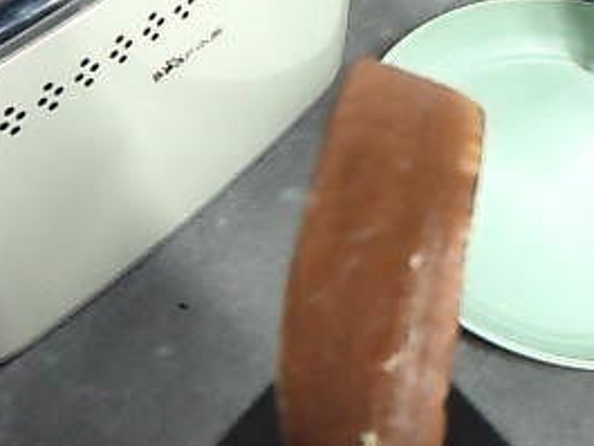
pixel (462, 198) camera distance: 92 mm.
range to pixel (442, 415): 91 mm.
which nearer pixel (523, 270) vs pixel (299, 254): Pixel (299, 254).
